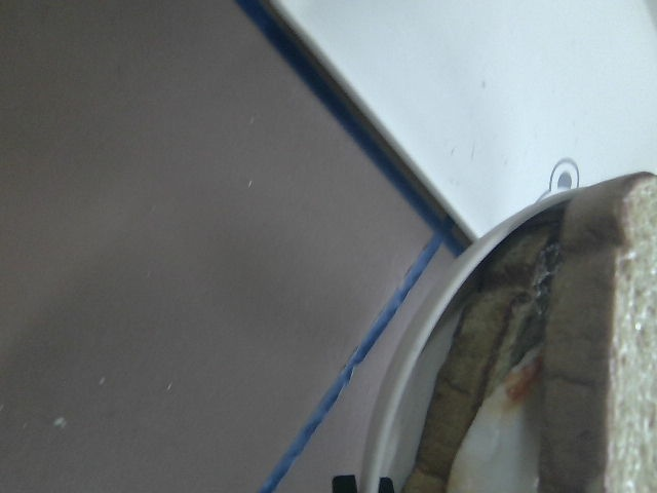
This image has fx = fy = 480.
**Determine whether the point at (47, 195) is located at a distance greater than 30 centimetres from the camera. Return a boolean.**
false

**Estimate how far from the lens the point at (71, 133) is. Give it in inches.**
approx. 8.1 inches

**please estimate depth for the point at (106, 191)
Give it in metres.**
approx. 0.217 metres

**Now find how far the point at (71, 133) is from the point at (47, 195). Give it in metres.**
approx. 0.029 metres

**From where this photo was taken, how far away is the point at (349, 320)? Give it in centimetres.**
approx. 29.5 centimetres

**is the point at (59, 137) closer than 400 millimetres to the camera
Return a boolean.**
true

